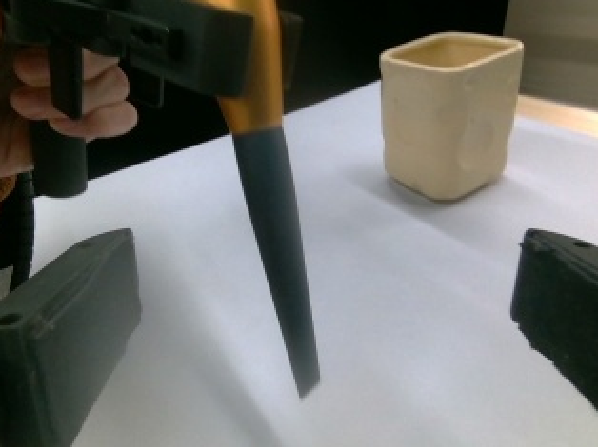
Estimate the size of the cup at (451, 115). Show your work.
Physical size ~ 13.8 cm
Edges: (451, 33), (451, 198)
Size in the image = 198 - 33 = 165 px
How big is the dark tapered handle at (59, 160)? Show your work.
Physical size ~ 3.2 cm
Edges: (58, 134), (61, 197)
Size in the image = sqrt((61 - 58)**2 + (197 - 134)**2) = 63 px
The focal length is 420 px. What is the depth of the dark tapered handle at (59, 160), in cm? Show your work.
Depth = focal length * physical size / size in the image = 420 * 3.2 / 63 = 21.3 cm
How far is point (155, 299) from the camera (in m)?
0.294
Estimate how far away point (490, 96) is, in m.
0.290
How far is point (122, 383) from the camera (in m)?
0.239
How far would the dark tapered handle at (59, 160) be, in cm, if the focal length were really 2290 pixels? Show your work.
Depth = focal length * physical size / size in the image = 2290 * 3.2 / 63 = 116.3 cm
